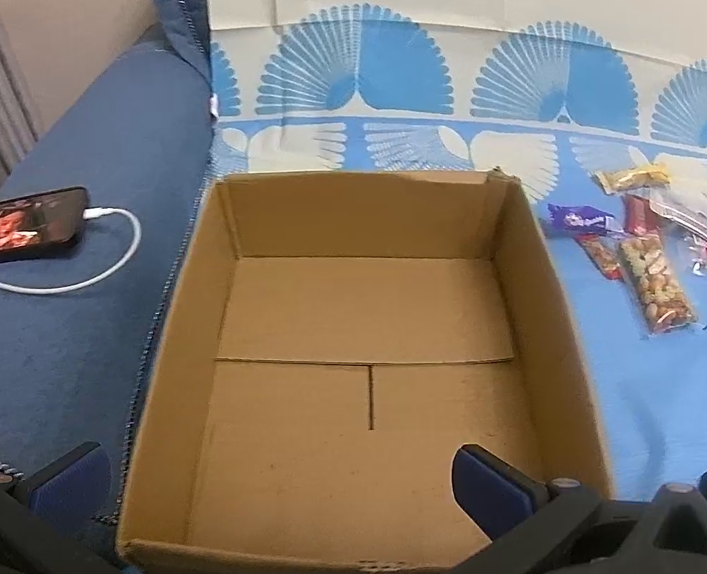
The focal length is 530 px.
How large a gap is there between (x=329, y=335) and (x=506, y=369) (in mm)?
162

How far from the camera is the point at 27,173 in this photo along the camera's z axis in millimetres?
457

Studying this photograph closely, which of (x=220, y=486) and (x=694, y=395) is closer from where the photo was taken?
(x=220, y=486)

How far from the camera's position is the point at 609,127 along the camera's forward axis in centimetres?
70.7

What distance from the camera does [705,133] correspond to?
0.70 metres

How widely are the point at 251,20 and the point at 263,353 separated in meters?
0.47

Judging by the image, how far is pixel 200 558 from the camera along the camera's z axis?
24.4 centimetres

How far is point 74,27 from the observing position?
830 millimetres

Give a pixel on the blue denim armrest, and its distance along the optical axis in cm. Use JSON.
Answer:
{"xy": [17, 358], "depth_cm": 31.2}

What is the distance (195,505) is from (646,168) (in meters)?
0.70

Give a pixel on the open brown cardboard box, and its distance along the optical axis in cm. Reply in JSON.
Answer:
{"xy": [561, 302], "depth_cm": 36.7}

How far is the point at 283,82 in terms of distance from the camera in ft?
2.24

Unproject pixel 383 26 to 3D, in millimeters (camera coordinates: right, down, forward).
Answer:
(49, -353, 651)

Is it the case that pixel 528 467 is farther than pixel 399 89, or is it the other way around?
pixel 399 89

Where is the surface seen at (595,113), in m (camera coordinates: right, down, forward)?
(0.367, -0.260, 0.699)

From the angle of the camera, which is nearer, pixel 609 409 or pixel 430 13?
pixel 609 409

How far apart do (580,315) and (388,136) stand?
34.6cm

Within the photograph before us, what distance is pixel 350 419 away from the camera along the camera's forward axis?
417mm

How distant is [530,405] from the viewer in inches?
16.20
